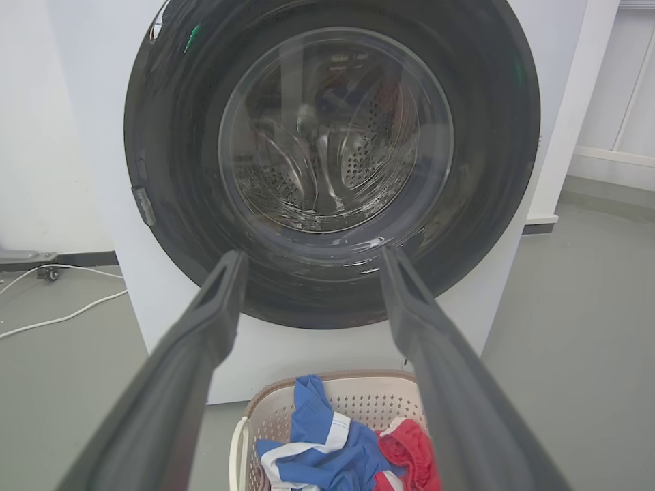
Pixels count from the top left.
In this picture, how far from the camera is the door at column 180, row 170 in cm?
approximately 39.5 cm
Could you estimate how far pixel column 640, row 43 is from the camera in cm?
approximately 126.7 cm
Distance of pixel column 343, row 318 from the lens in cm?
approximately 50.8 cm
